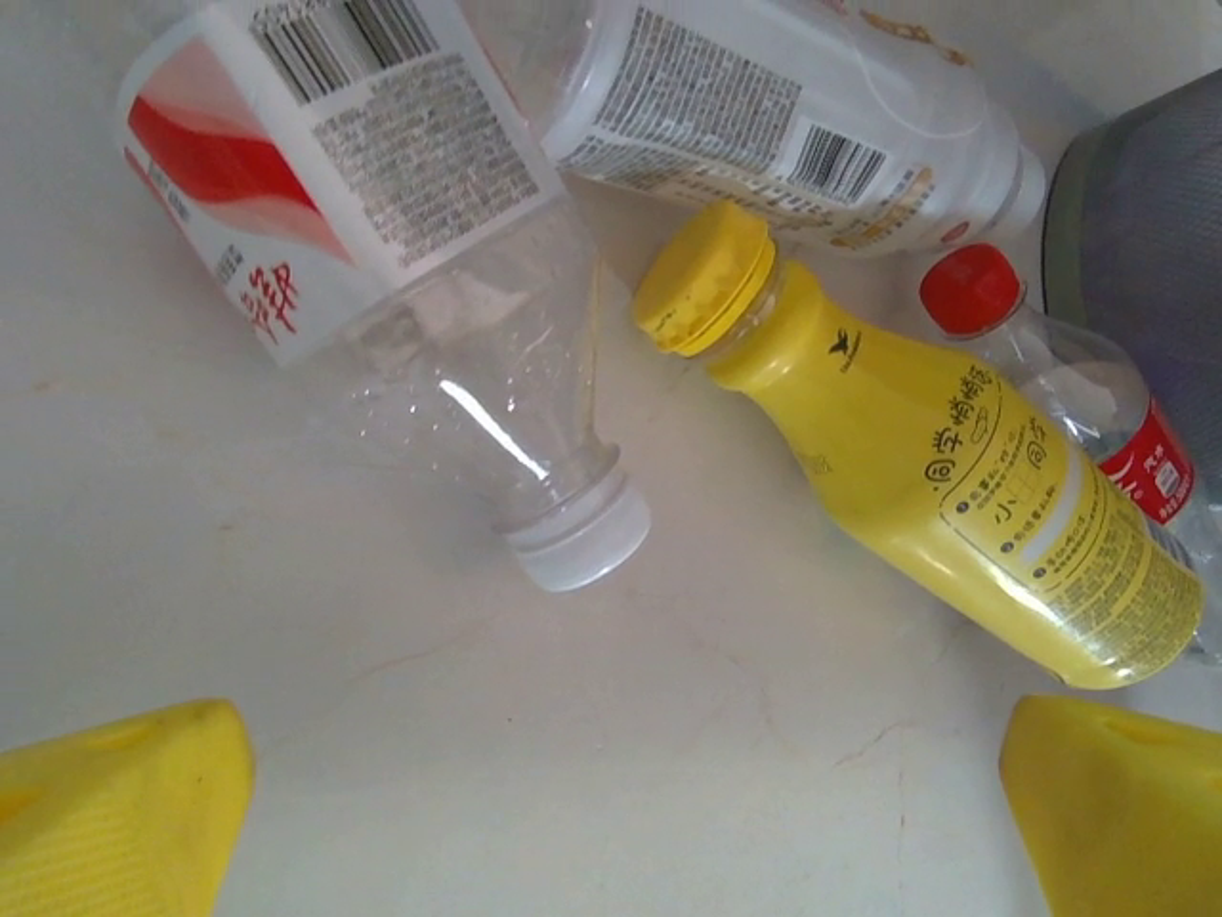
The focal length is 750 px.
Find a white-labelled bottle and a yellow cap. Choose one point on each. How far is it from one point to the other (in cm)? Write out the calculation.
White-labelled bottle: pixel (802, 115), depth ≈ 18.5 cm
Yellow cap: pixel (703, 279), depth ≈ 19.0 cm
Difference across the image ≈ 4.7 cm
Depth difference = 19.0 - 18.5 = 0.5 cm
Distance = √(difference across the image² + depth difference²) = √(4.7² + 0.5²) = 4.7 cm
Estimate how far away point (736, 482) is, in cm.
24.0
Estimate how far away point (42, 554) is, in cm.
14.1
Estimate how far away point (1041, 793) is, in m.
0.087
